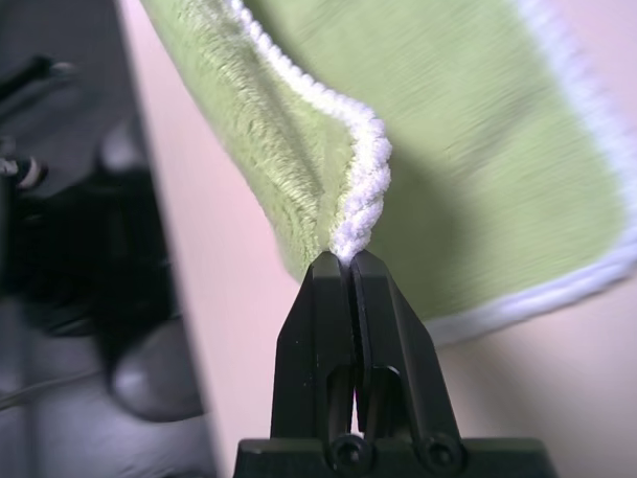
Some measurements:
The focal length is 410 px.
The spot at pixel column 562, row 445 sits 7 inches from the camera.
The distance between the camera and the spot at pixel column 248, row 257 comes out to 10 inches.
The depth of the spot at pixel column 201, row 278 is 10 inches.
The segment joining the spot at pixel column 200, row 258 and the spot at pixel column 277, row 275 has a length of 2 inches.
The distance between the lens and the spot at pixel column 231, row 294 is 10 inches.
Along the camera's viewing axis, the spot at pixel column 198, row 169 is 11 inches out.
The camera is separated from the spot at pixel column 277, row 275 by 9 inches.
